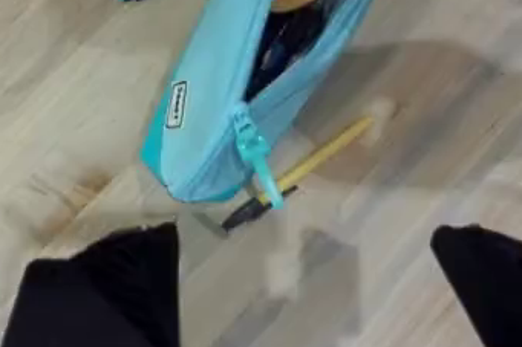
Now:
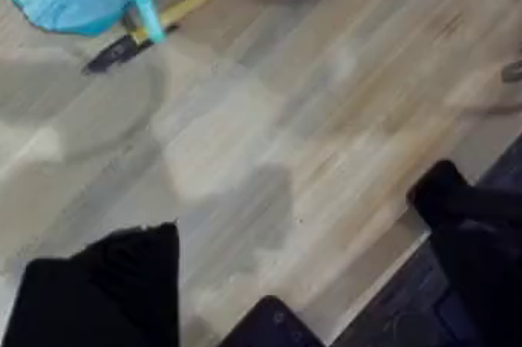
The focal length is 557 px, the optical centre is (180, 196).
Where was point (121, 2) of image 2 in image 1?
[245, 174]
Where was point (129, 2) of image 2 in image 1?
[252, 173]
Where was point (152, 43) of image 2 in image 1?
[272, 206]
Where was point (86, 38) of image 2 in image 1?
[218, 206]
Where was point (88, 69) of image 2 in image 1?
[220, 229]
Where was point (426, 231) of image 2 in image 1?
out of view
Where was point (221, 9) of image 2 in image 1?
[334, 169]
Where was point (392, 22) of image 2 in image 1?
[504, 164]
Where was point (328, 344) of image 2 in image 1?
out of view
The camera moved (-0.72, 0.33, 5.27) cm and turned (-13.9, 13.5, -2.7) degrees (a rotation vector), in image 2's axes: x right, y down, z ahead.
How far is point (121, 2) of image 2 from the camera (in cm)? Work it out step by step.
Match in image 1: (245, 174)
Lens distortion: small
Without the rotation = (245, 174) rotated by (13.9, -13.5, 2.7) degrees = (117, 34)
Parallax in y = 34 − 2 = 32 px
Pixels from centre = 34 − 196 = -162 px
Depth = (focal length × move down − pixels from centre × move ahead) / parallax = (557 × 0.33 − (-162) × 5.27) / 32 = (183.81 − (-853.74)) / 32 = 1037.55 / 32 = 32.4 cm
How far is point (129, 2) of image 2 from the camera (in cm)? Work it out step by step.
Match in image 1: (252, 173)
Lens distortion: small
Without the rotation = (252, 173) rotated by (13.9, -13.5, 2.7) degrees = (124, 34)
Parallax in y = 34 − 2 = 32 px
Pixels from centre = 34 − 196 = -162 px
Depth = (focal length × move down − pixels from centre × move ahead) / parallax = (557 × 0.33 − (-162) × 5.27) / 32 = (183.81 − (-853.74)) / 32 = 1037.55 / 32 = 32.4 cm
